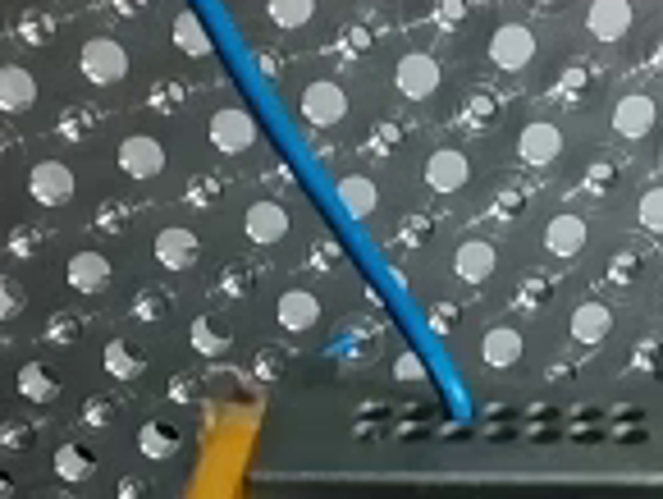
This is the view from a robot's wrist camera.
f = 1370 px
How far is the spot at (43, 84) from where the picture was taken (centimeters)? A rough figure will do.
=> 29 centimeters
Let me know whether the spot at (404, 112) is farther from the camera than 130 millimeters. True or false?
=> True
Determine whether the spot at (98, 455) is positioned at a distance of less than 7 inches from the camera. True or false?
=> False
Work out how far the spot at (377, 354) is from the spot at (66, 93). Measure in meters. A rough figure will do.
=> 0.08 meters
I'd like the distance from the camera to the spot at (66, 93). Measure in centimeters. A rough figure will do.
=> 29 centimeters
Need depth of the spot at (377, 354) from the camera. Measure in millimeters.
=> 297 millimeters
